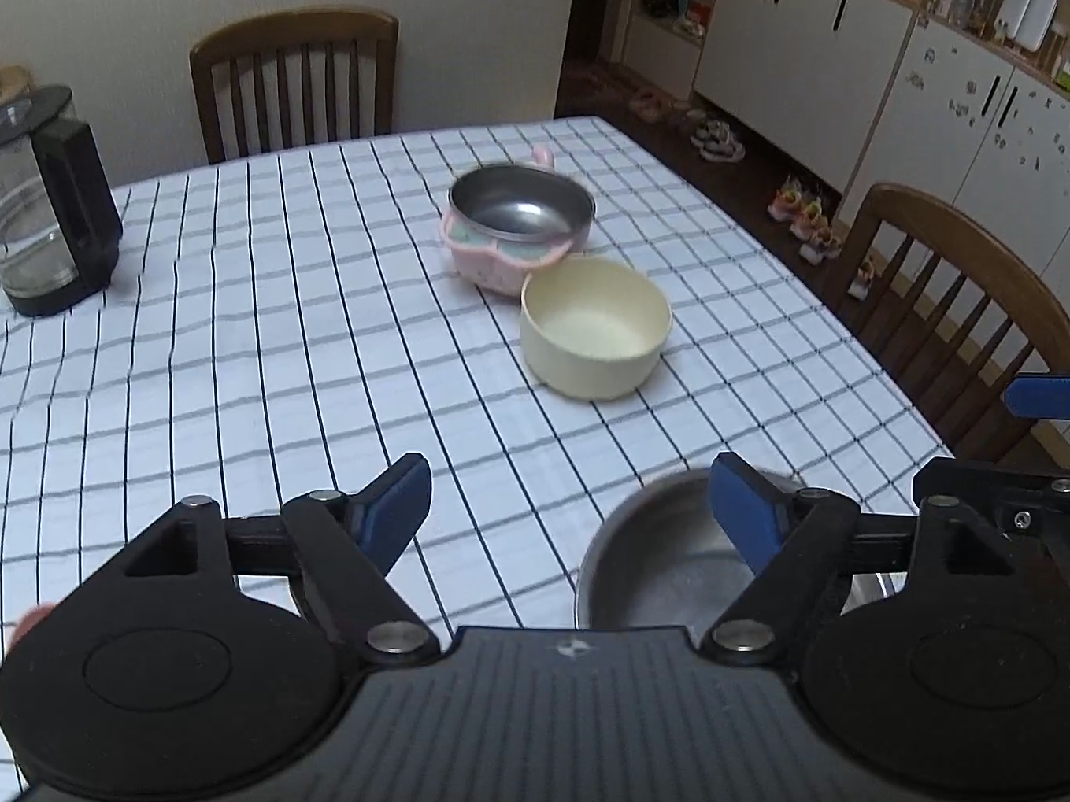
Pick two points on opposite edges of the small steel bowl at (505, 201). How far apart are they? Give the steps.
Actual span: about 12.6 cm
Edge pixels: (448, 199), (594, 204)
Apparent span = sqrt((594 - 448)^2 + (204 - 199)^2) = 146 px
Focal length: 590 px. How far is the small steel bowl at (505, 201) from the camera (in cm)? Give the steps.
Distance = focal length * actual span / apparent span = 590 * 12.6 / 146 = 50.9 cm
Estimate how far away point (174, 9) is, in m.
0.863
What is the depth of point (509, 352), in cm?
45.6
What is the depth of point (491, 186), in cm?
52.3
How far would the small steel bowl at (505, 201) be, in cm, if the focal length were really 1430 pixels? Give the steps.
Distance = focal length * actual span / apparent span = 1430 * 12.6 / 146 = 123.4 cm
